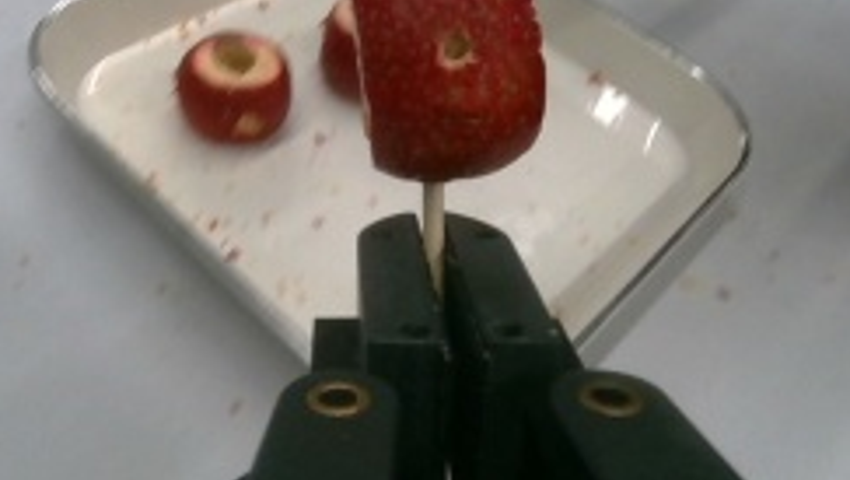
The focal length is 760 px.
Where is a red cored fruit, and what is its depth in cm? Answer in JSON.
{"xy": [236, 68], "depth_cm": 18.9}
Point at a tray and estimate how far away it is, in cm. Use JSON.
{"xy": [606, 201], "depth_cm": 20.3}
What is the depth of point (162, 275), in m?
0.171
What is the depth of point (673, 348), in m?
0.180
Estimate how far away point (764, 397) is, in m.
0.176
